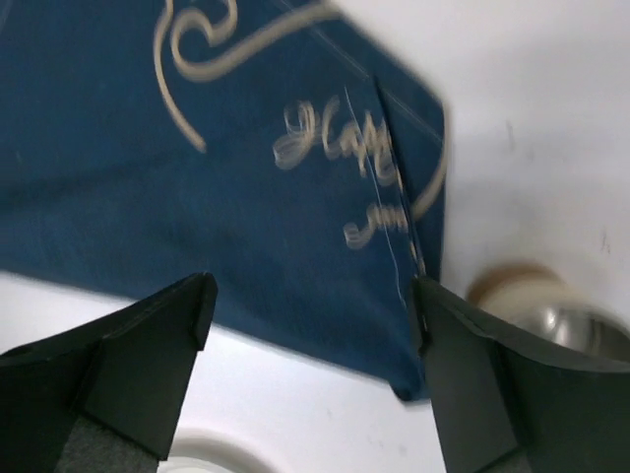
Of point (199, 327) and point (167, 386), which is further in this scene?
point (199, 327)

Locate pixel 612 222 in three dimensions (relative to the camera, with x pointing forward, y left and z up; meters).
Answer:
(0.238, -0.180, 0.007)

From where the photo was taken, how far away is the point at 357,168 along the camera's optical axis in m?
0.255

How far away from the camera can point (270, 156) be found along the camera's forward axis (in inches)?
10.39

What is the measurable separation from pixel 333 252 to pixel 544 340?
193 mm

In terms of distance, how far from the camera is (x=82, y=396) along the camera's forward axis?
0.073m

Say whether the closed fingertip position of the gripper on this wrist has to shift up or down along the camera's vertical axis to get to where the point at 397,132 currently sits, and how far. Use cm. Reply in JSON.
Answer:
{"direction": "up", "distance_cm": 8.3}

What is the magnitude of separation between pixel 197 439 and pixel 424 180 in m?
0.293

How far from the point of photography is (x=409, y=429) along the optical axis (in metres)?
0.300

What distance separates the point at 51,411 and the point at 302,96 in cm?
22.2

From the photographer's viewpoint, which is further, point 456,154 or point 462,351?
point 456,154

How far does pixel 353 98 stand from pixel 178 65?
122mm

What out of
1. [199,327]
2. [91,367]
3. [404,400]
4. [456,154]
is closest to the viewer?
[91,367]

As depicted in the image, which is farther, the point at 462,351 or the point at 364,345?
the point at 364,345

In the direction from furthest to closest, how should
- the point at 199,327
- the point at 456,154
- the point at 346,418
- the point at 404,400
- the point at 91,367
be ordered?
the point at 346,418 → the point at 404,400 → the point at 456,154 → the point at 199,327 → the point at 91,367

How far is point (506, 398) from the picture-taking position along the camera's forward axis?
72 millimetres

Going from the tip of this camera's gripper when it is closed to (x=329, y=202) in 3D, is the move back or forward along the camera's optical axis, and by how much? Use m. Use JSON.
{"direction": "forward", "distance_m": 0.116}

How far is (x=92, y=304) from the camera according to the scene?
32.2cm

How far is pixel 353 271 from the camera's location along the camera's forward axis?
0.899 feet

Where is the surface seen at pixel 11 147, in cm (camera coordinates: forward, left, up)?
(29.8, 24.4, 6.7)

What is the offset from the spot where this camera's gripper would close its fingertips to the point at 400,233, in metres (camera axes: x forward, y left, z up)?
(0.112, -0.057, 0.020)

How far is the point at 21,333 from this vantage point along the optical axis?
1.137ft

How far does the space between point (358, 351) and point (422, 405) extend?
0.065m

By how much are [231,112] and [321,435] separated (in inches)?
10.25

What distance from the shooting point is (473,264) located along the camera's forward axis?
25.9 cm

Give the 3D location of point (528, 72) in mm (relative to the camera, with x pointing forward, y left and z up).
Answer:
(226, -121, 95)

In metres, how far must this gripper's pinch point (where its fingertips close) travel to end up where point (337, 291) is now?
0.134
